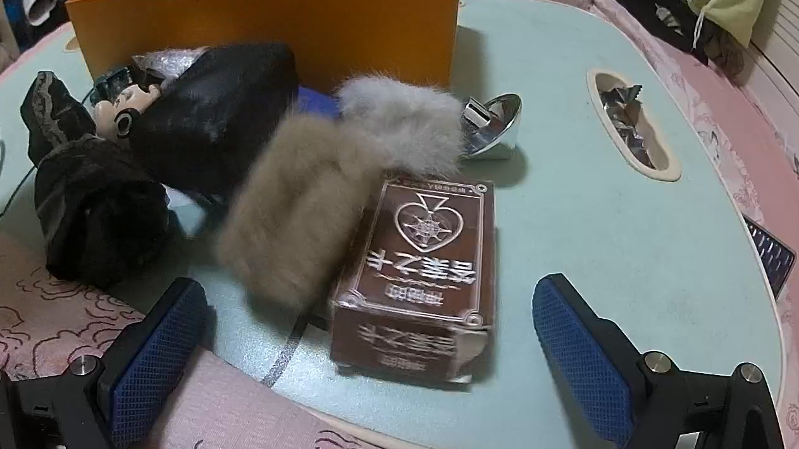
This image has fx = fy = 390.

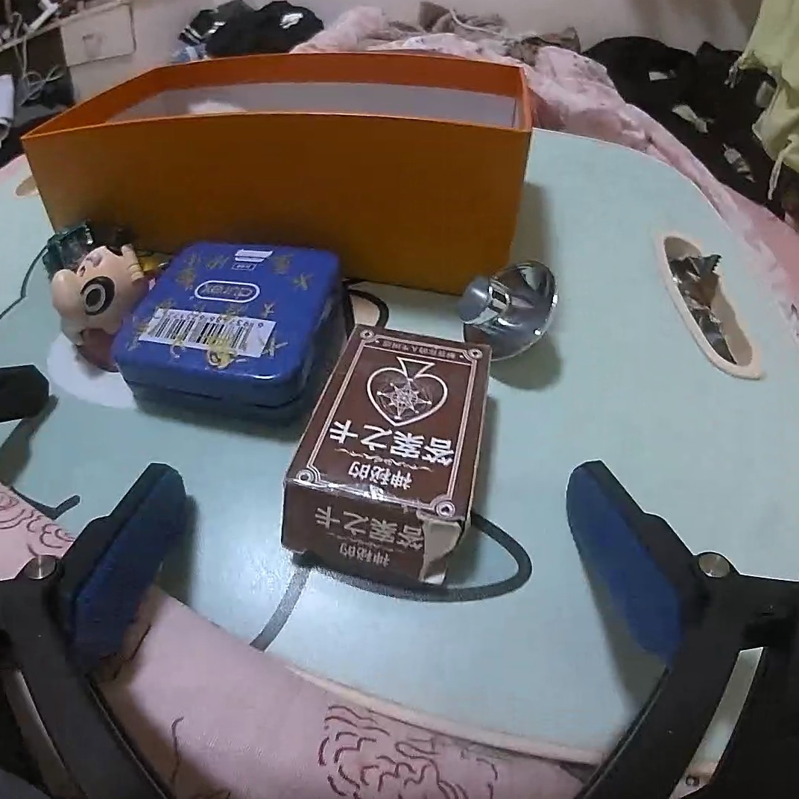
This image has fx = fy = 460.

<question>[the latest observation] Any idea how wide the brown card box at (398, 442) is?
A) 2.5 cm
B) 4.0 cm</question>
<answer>B) 4.0 cm</answer>
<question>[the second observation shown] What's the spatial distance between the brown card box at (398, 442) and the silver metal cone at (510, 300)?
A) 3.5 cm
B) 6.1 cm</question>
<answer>B) 6.1 cm</answer>
